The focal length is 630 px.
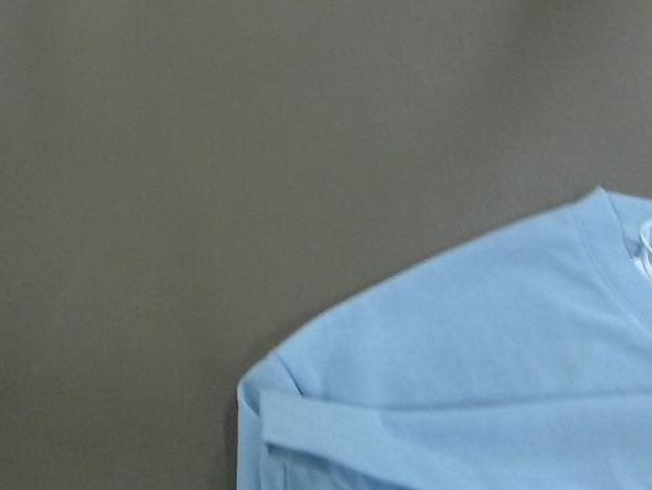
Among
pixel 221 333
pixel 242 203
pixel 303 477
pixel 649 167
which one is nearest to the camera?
pixel 303 477

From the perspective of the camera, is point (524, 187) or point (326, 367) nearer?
point (326, 367)

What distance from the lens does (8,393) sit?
23.6 centimetres

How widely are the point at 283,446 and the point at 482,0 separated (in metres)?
0.25

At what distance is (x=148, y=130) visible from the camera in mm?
289

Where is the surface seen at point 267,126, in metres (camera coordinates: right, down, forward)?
(-0.028, -0.055, 0.295)

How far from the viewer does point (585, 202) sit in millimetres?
291

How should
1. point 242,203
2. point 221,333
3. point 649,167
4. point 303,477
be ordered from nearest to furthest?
point 303,477 < point 221,333 < point 242,203 < point 649,167

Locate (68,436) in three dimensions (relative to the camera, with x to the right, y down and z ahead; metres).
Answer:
(-0.097, 0.072, 0.231)

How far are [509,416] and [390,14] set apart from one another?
206mm

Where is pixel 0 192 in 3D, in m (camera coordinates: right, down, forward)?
(-0.142, -0.023, 0.269)

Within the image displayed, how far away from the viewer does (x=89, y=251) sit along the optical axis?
0.860ft

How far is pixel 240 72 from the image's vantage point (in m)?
0.31

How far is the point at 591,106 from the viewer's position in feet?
1.03

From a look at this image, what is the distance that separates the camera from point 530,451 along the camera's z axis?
24.3cm

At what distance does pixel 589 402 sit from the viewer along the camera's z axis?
253 mm

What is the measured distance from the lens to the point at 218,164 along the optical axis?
28.5 cm

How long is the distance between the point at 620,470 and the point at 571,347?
49 mm

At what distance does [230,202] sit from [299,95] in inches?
2.60

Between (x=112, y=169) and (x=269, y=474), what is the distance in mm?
148

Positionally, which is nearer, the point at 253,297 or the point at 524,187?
the point at 253,297

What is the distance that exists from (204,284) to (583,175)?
18.1 cm
